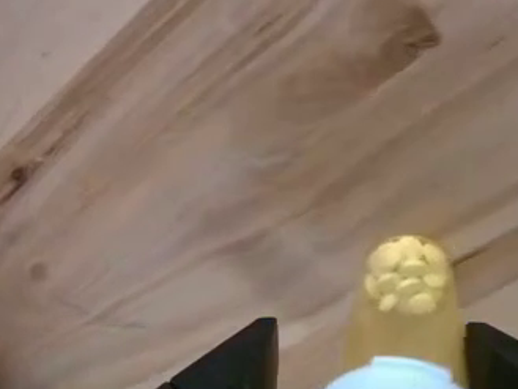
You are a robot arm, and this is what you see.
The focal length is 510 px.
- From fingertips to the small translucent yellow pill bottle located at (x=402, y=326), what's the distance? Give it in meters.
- About 0.019 meters.
